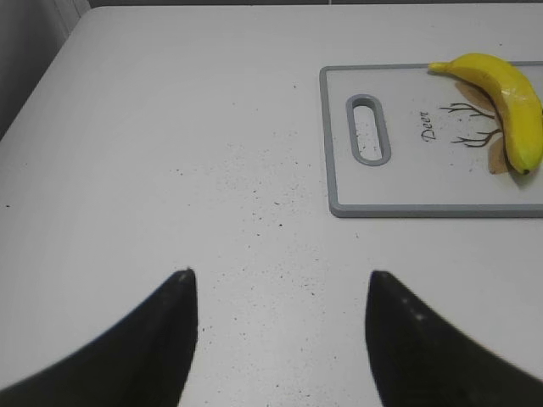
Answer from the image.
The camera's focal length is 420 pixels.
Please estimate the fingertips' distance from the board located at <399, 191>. Distance from the fingertips to the board located at <399, 191>: 312 millimetres.
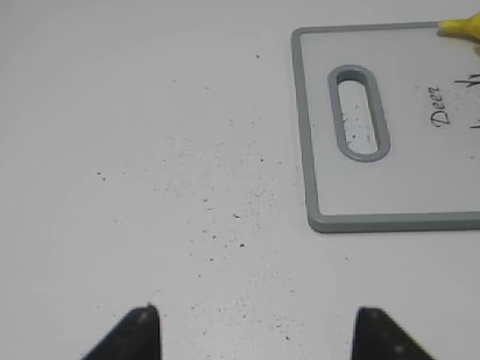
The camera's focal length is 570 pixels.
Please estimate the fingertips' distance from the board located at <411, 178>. Distance from the fingertips to the board located at <411, 178>: 327 millimetres.
